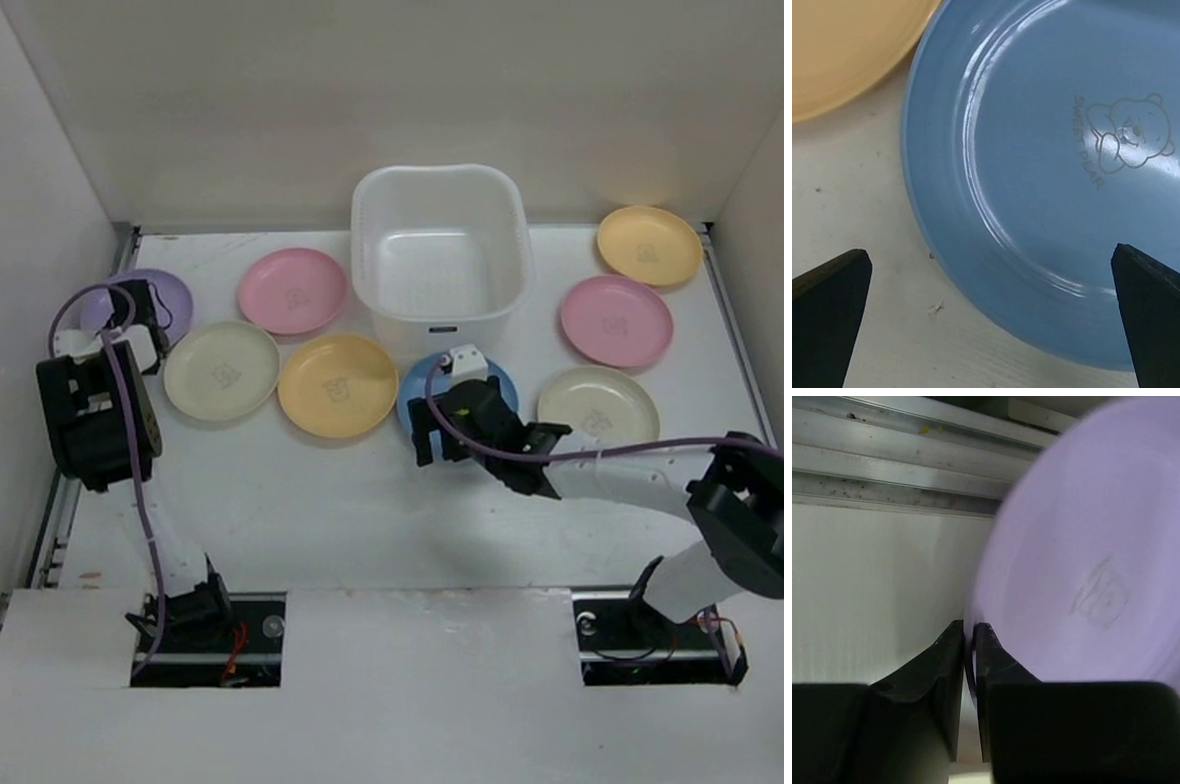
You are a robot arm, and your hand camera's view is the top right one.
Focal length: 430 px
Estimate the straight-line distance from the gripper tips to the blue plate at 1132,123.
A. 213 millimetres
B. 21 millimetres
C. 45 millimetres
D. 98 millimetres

D

